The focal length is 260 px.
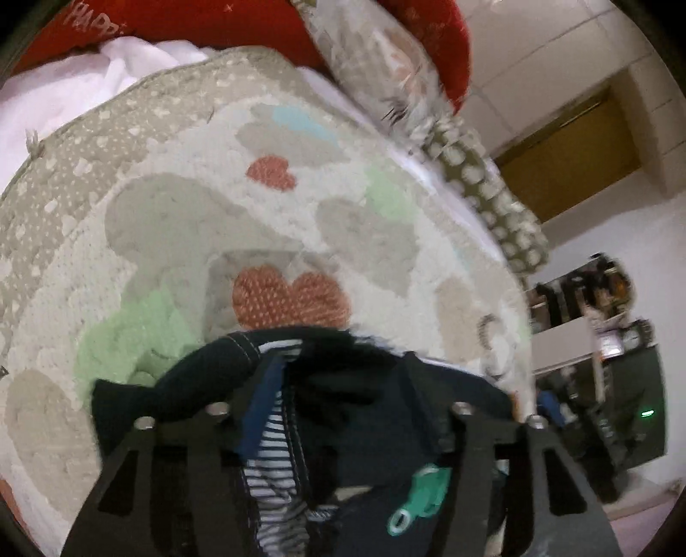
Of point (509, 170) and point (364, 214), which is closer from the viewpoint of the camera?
point (364, 214)

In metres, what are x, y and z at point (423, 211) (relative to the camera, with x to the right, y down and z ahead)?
(0.115, -0.106, 0.342)

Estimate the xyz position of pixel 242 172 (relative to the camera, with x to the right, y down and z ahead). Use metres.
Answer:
(-0.082, -0.096, 0.195)

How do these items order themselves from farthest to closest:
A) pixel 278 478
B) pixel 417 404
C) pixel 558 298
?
1. pixel 558 298
2. pixel 278 478
3. pixel 417 404

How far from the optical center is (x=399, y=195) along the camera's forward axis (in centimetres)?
31.6

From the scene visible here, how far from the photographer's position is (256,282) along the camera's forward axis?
0.571ft

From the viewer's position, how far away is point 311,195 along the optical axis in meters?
0.228

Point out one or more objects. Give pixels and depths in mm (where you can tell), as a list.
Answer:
- pants (369,450)
- quilt (180,223): 153 mm
- red heart (290,298): 185 mm

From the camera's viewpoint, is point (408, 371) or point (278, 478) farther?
point (278, 478)

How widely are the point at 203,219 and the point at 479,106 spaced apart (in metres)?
1.969

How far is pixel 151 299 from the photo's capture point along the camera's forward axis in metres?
0.127

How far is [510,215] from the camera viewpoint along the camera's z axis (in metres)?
0.469

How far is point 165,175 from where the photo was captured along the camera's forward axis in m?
0.153

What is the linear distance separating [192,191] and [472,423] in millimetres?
211

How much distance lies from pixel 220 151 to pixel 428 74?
51.2cm

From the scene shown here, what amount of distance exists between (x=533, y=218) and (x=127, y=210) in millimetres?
785

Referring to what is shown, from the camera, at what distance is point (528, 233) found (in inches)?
19.19

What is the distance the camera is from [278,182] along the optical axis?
21.2 centimetres
